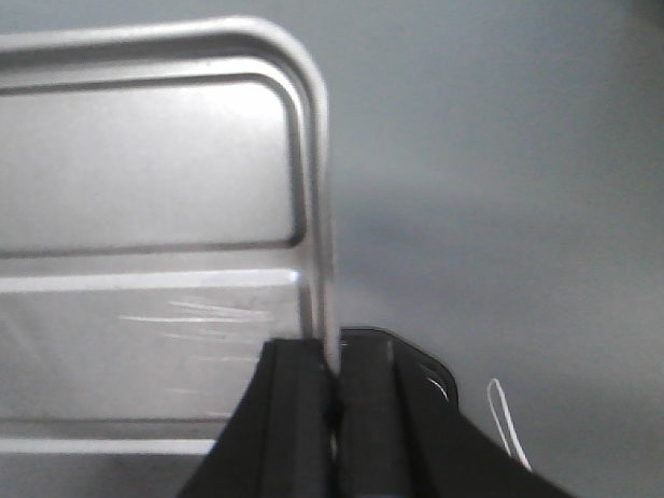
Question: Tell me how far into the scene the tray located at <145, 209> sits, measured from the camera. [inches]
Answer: about 5.4 inches

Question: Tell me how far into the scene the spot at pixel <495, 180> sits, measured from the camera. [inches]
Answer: about 36.9 inches

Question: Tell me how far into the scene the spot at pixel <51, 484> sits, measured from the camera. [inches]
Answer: about 6.5 inches

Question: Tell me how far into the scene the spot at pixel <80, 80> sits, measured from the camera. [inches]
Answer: about 4.6 inches

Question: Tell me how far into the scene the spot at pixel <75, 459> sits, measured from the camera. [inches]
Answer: about 6.3 inches

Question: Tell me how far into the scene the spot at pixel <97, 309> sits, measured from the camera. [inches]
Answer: about 6.0 inches

